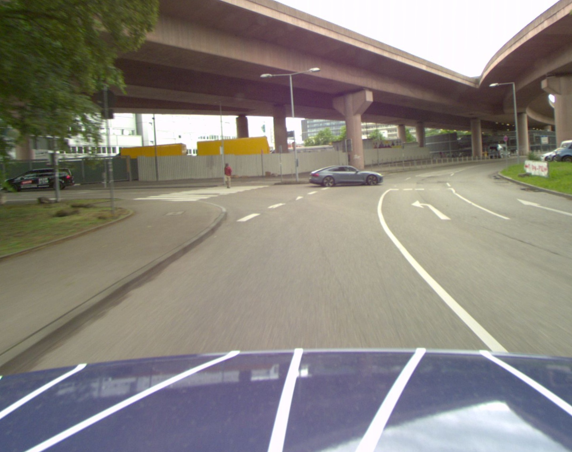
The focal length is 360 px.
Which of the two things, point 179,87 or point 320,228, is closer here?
point 320,228

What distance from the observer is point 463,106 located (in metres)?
62.8

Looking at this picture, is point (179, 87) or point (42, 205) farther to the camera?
point (179, 87)

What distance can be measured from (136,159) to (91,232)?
1119 inches

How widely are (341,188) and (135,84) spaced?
28.3 metres

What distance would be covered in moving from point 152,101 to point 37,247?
154 feet

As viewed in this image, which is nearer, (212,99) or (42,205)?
(42,205)

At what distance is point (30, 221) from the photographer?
12271 mm

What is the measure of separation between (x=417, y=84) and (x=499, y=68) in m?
10.6

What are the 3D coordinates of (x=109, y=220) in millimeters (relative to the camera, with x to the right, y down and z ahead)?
(-5127, -232, 10879)

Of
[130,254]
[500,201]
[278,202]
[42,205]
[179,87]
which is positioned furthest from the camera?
[179,87]

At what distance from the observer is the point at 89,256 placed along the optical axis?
695cm

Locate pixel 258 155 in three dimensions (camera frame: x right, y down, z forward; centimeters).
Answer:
(-299, -803, 4030)

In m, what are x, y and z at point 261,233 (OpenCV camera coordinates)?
(-0.59, 0.15, 9.14)

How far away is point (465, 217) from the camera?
9.75m

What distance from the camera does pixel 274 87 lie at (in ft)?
162

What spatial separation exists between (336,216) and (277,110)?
4370 cm

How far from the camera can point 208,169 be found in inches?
1504

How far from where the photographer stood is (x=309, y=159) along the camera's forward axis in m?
45.3

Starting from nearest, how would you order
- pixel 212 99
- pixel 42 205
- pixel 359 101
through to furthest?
1. pixel 42 205
2. pixel 359 101
3. pixel 212 99

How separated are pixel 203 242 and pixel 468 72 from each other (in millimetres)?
59342

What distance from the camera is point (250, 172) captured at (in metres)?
40.2

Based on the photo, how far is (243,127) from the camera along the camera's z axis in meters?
57.8
